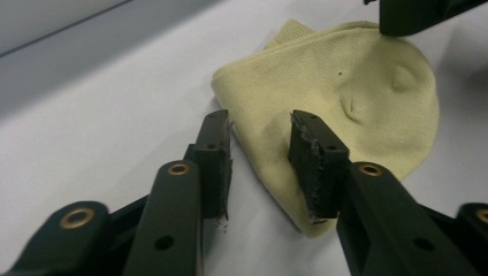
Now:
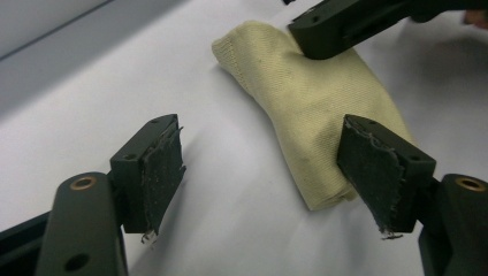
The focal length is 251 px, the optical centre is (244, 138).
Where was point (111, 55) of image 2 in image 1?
[180, 29]
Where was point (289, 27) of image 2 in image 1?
moved
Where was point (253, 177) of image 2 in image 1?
hidden
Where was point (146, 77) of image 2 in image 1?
[213, 52]
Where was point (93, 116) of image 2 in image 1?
[167, 81]
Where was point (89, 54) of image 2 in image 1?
[160, 25]
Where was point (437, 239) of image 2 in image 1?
on the gripper
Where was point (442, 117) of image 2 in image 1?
[474, 118]
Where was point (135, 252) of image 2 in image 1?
hidden
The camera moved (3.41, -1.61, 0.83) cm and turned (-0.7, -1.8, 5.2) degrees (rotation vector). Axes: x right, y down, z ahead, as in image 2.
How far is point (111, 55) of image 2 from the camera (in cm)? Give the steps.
In image 1: (180, 29)
Lens distortion: small
Corrected for the turn = (180, 29) rotated by (0.7, 1.8, -5.2) degrees = (178, 32)
Shift in x = 178 - 111 = 67 px
Pixels from centre = 178 - 244 = -66 px
Depth = (focal length * move right - pixels from centre * move ahead) / shift = (251 * 3.41 - (-66) * 0.83) / 67 = (855.91 - (-54.78)) / 67 = 910.69 / 67 = 13.6 cm
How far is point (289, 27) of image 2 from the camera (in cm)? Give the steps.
In image 1: it moved, so can't triangulate
Depth by eye: about 10.5 cm
